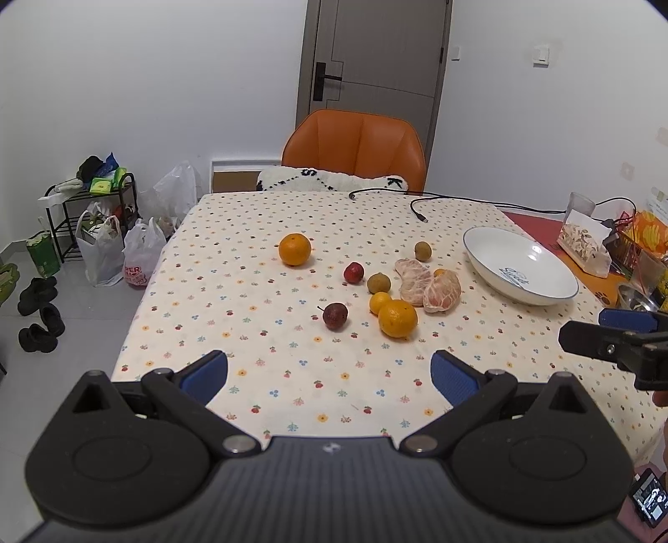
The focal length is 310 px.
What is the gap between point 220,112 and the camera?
1496mm

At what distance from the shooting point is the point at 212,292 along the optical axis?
33.7cm

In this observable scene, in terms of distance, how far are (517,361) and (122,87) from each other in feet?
6.824

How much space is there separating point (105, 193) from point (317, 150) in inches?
50.40

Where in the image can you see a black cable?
[419,216]

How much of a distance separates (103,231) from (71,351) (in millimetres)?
638

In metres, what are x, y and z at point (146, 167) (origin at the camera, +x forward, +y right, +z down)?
(1.554, -1.123, -0.677)

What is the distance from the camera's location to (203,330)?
0.939ft

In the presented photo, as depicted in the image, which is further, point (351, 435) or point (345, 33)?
point (345, 33)

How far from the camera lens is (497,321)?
342 mm

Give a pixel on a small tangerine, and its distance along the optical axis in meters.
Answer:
(380, 302), 0.321 meters

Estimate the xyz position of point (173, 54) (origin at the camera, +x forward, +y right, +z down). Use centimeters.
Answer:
(121.8, -87.6, -125.1)

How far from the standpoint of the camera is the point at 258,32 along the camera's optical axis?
1.272m

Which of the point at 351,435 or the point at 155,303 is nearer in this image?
the point at 351,435

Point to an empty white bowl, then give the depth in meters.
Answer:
(493,255), 0.468 meters

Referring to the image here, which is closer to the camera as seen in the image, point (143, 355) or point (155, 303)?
point (143, 355)

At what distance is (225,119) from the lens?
1525 mm

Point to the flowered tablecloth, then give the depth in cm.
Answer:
(234, 293), 34.1 cm

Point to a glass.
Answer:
(579, 204)

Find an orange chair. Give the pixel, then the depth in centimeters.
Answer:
[355,150], 101.2 centimeters

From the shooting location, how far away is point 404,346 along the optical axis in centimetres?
29.8

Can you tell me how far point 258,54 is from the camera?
134.9 cm

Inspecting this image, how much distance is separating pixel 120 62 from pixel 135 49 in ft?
0.398
